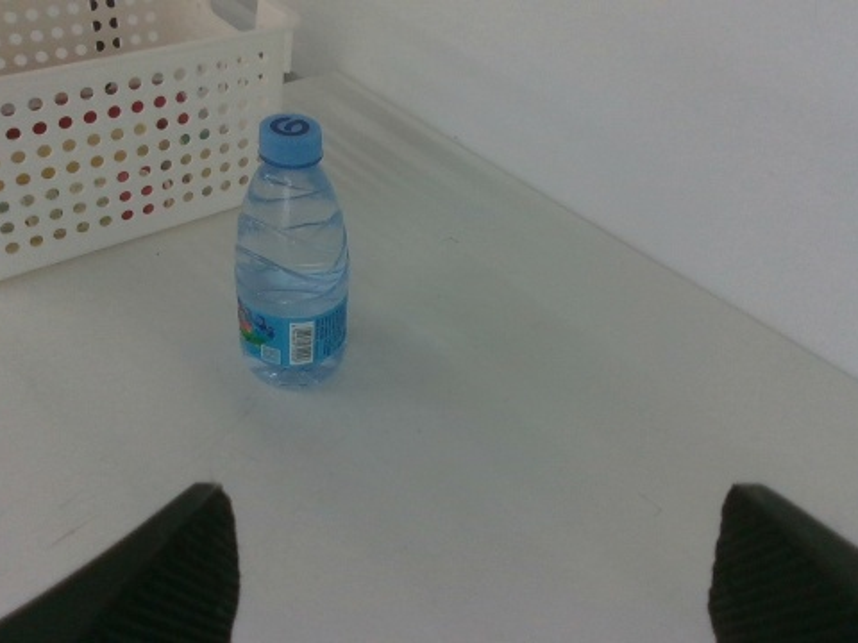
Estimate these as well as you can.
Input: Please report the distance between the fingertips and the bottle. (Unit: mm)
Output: 327 mm.
